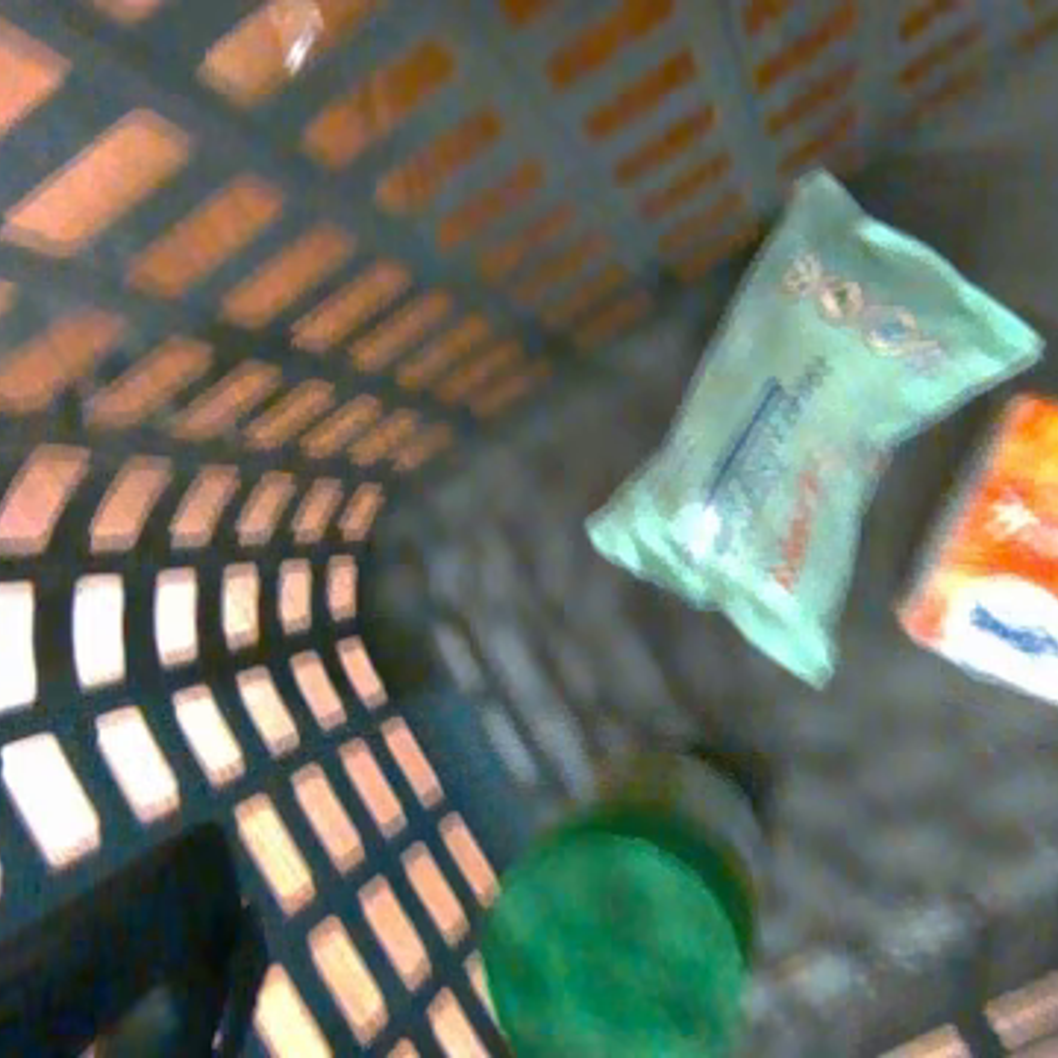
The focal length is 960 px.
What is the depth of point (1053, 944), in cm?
27.8
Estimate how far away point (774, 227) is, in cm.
26.6
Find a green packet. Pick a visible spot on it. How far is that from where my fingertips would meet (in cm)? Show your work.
Where the fingertips would meet: at (654, 869), depth ≈ 9.5 cm
Green packet: at (865, 339), depth ≈ 24.6 cm
Forward = object depth - fingertip depth = 24.6 - 9.5 = 15.1 cm
Right of the fingertips ≈ 5.3 cm
Down from the fingertips ≈ -8.3 cm
Distance = sqrt(forward^2 + right^2 + down^2) = sqrt(15.1^2 + 5.3^2 + (-8.3)^2) = 18.0 cm
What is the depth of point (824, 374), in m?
0.246
